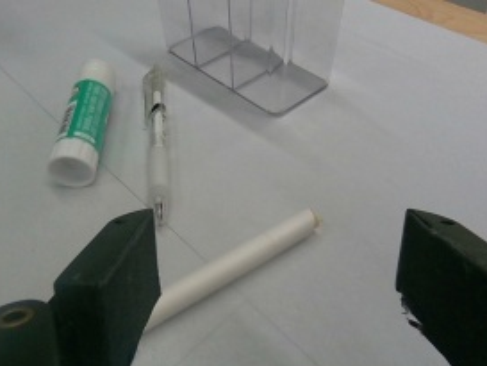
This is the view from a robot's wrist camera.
If I want to set a napkin beside the glue stick at pixel (75, 156) on the side facing the white paper stick at pixel (255, 252), which side of the glue stick at pixel (75, 156) is that in the image, right or left?
Answer:
right
Tapping the glue stick at pixel (75, 156) on its left edge sends it which way, toward the centre or away from the centre of the image?
Answer:
toward the centre
If a waterline drawn on the image rose steadily from its bottom edge, which of the glue stick at pixel (75, 156) or the white paper stick at pixel (255, 252) would it reach first?
Answer:
the white paper stick
After a quarter turn clockwise of the image, which of the white paper stick at pixel (255, 252) or the glue stick at pixel (75, 156) lies closer to the left edge?
Answer:
the white paper stick
